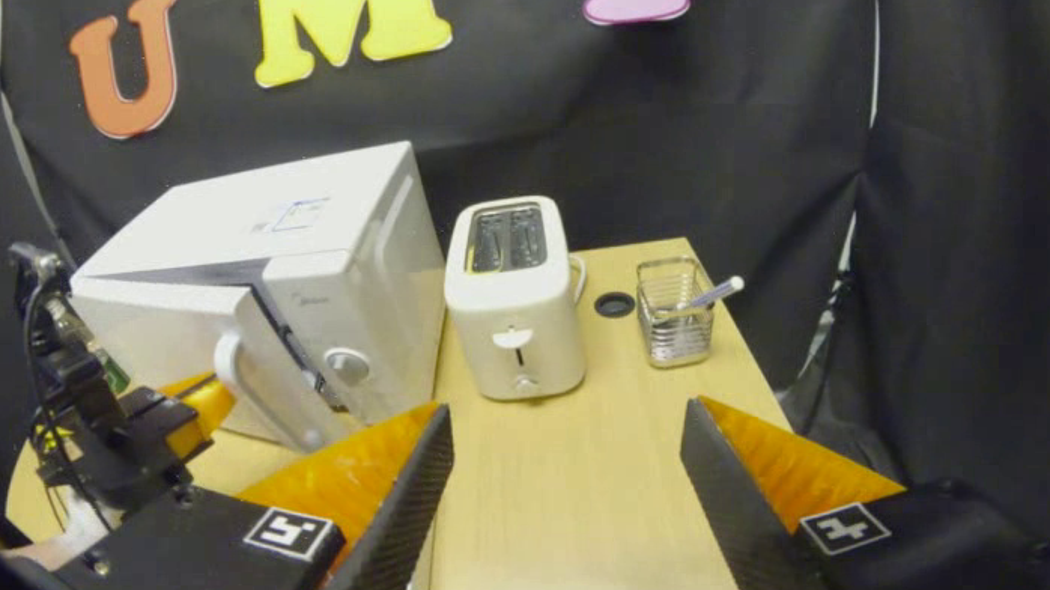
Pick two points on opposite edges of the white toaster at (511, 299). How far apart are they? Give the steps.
True size ≈ 12.1 cm
Opposite edges: (448, 308), (576, 290)
Size in the image = √((576 - 448)² + (308 - 290)²) = 129 px
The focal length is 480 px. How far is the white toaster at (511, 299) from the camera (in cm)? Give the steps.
Depth = focal length · true size / size in the image = 480 · 12.1 / 129 = 45.0 cm
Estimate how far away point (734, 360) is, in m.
0.506
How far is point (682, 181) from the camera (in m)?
0.811
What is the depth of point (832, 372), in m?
1.023
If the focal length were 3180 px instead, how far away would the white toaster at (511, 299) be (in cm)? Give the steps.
Depth = focal length · true size / size in the image = 3180 · 12.1 / 129 = 298.3 cm
